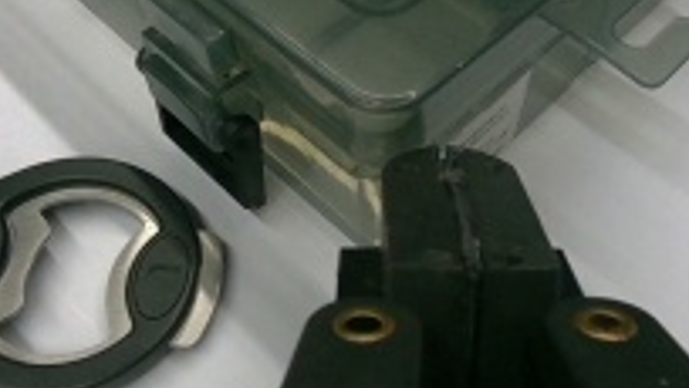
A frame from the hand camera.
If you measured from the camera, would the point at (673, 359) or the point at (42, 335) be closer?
The point at (673, 359).
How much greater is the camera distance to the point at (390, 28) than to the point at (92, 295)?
3.2cm.
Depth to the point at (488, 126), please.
12.8cm.
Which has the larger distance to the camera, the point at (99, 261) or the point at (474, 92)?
The point at (99, 261).
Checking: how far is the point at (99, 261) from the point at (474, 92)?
7.7cm.
